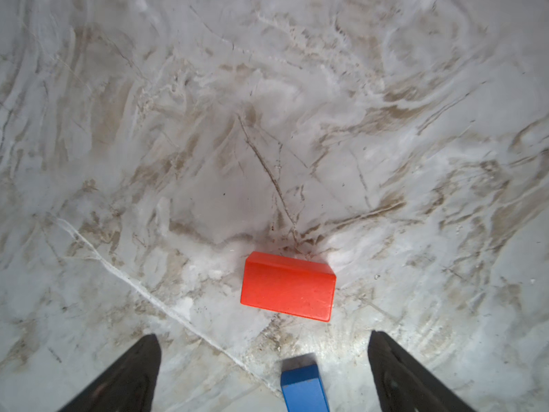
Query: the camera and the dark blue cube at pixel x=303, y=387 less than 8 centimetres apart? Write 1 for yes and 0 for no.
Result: 0
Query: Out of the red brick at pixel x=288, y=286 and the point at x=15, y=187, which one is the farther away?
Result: point at x=15, y=187
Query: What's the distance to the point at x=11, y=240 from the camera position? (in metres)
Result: 0.201
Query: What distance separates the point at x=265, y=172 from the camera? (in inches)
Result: 7.2
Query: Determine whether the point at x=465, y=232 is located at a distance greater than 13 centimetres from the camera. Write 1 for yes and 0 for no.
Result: 1
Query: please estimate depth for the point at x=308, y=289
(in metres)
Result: 0.152
